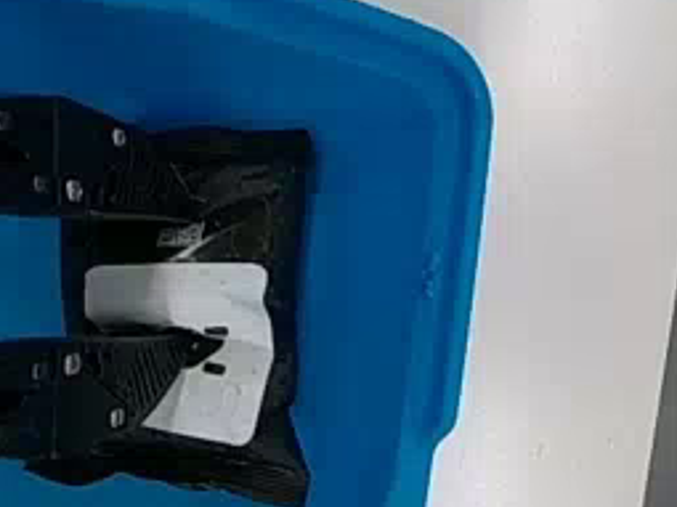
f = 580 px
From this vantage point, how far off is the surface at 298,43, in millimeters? About 156 millimeters.
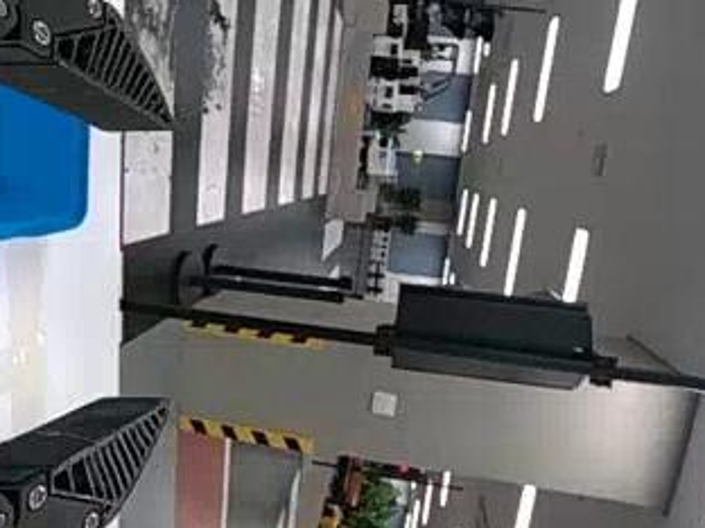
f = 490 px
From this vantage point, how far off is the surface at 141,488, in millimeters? About 2459 millimeters.
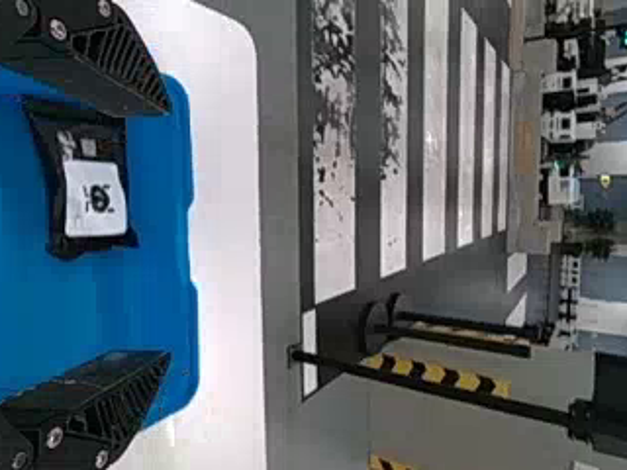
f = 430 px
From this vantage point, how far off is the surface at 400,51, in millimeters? About 2754 millimeters.
